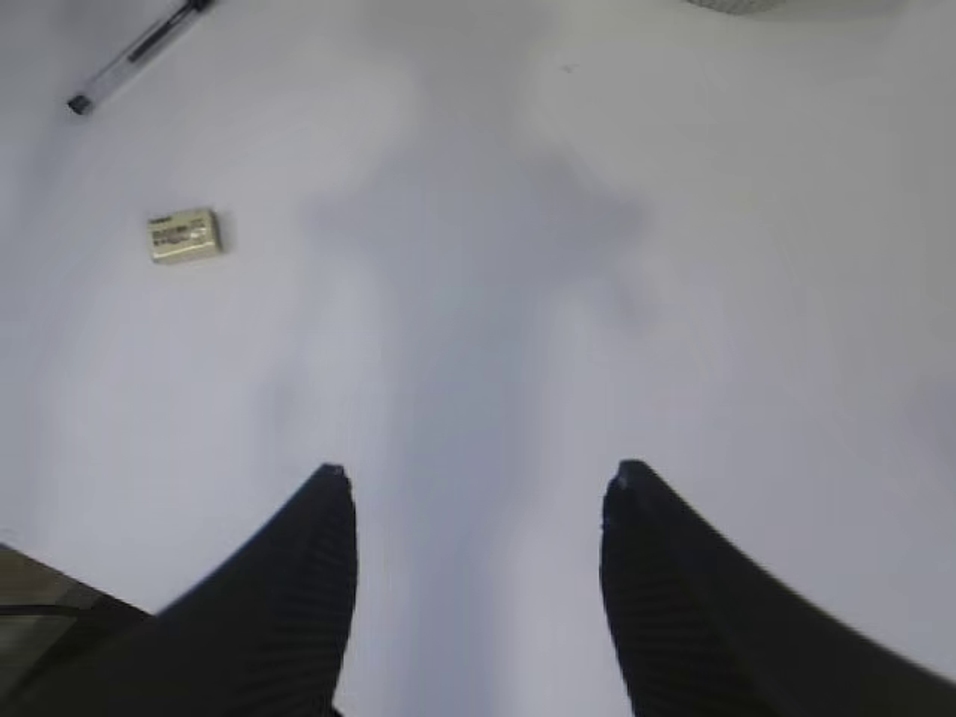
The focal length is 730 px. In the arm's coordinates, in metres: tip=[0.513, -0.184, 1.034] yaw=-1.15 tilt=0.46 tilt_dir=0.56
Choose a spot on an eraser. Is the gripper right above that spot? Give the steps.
Eraser: at (185, 233)
Going straight down, the gripper lands at: (497, 395)
Gap right in the picture ≈ -0.155 m
Gap up in the picture ≈ 0.082 m
Picture right, in the arm's axes = (cos(yaw), sin(yaw)) = (cos(-1.15), sin(-1.15)) = (0.408, -0.913)
Picture up, in the arm's axes = (-sin(yaw), cos(yaw)) = (0.913, 0.408)
Move = gap right × picture right + gap up × picture up = -0.155 × (0.408, -0.913) + 0.082 × (0.913, 0.408) = (0.012, 0.175) m
Goal = tip + move = (0.513, -0.184) + (0.012, 0.175) = (0.525, -0.009) m
Distance to move = √(0.012² + 0.175²) = 0.175 m
Lined up (within 0.02 m)? 0.175 ≥ 0.02, so no
